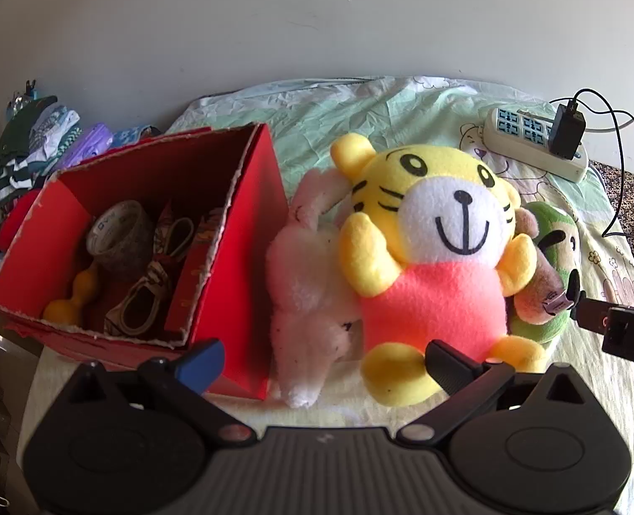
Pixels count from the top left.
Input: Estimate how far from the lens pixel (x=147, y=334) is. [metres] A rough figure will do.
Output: 0.26 metres
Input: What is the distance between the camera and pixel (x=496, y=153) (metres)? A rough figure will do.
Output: 0.36 metres
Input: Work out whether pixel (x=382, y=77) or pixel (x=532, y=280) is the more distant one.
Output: pixel (x=382, y=77)
